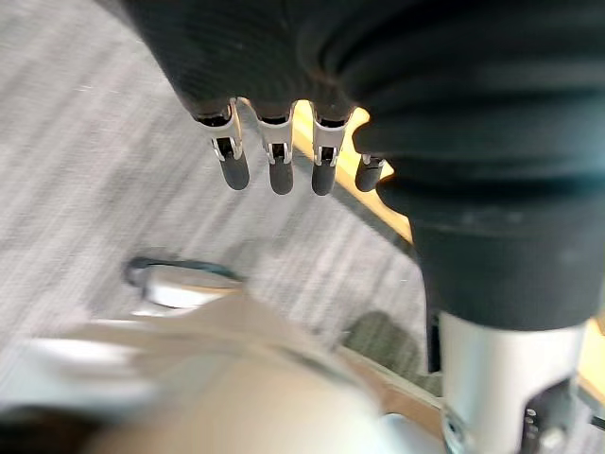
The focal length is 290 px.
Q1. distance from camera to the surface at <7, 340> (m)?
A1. 0.411 m.

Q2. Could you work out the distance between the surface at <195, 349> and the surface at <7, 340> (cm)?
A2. About 49.4 cm apart.

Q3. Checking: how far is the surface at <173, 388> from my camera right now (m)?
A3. 0.110 m.

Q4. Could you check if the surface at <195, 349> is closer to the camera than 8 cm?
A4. no

